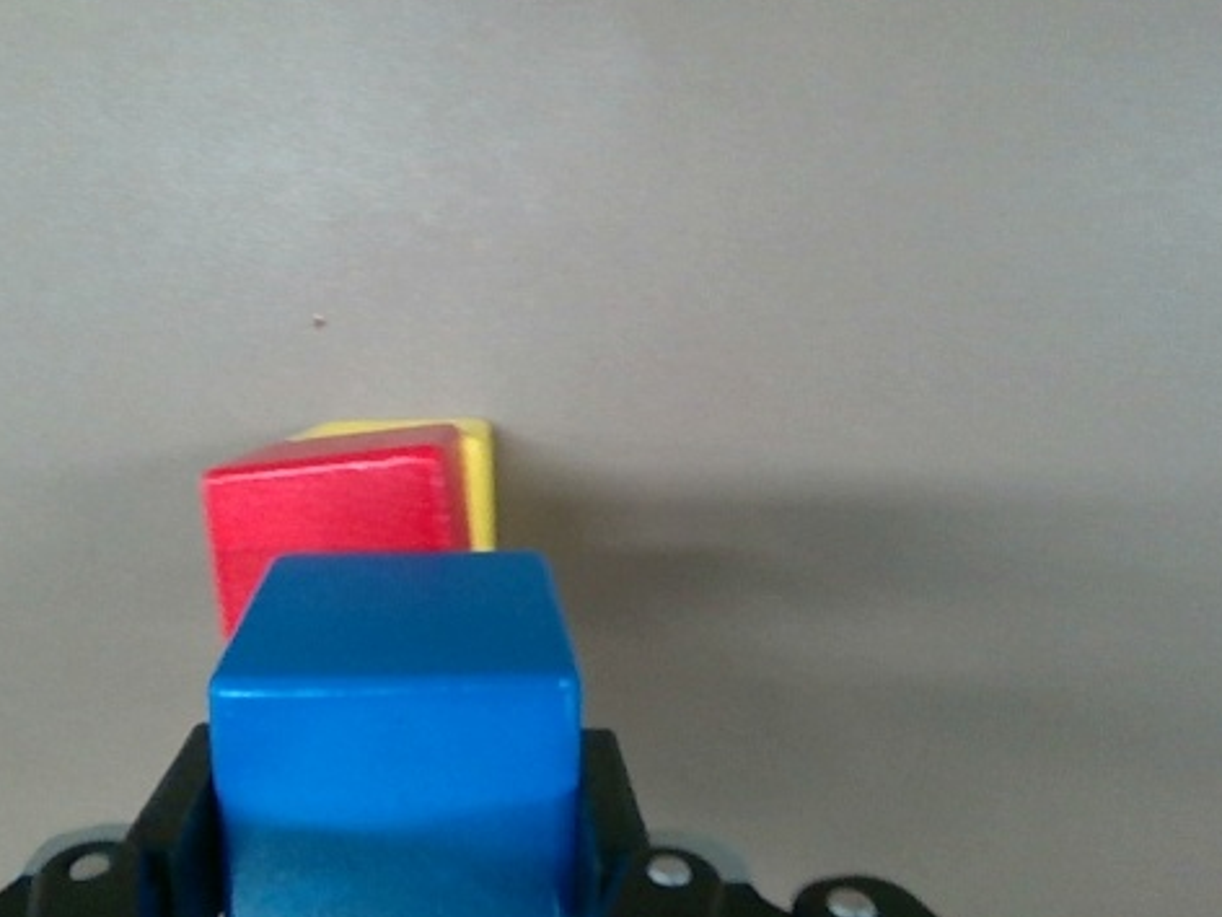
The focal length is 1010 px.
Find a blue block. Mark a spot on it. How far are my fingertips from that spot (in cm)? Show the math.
Where the fingertips would meet: pixel (411, 786), depth ≈ 16.4 cm
Blue block: pixel (394, 690), depth ≈ 13.3 cm
Ahead = object depth - fingertip depth = 13.3 - 16.4 = -3.1 cm
Right of the fingertips ≈ 0.0 cm
Down from the fingertips ≈ -2.4 cm
Total distance = sqrt(ahead^2 + right^2 + down^2) = sqrt((-3.1)^2 + 0.0^2 + (-2.4)^2) = 3.9 cm
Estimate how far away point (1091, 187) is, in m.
0.277
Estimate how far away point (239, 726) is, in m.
0.132
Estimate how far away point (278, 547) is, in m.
0.197
